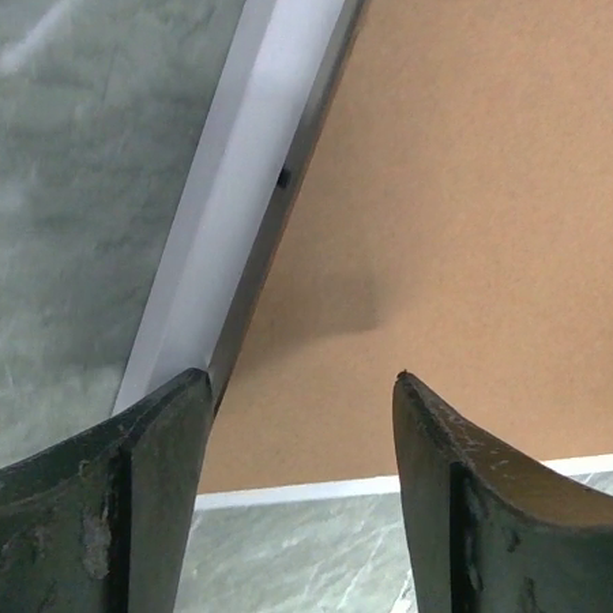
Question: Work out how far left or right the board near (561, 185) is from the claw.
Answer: My estimate is 0.089 metres to the right.

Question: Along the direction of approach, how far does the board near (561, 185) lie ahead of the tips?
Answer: Estimated 0.083 metres.

